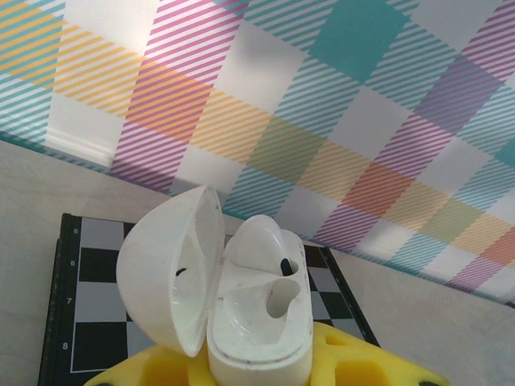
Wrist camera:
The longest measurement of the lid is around 1.3in.
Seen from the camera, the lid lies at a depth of 2.3in.
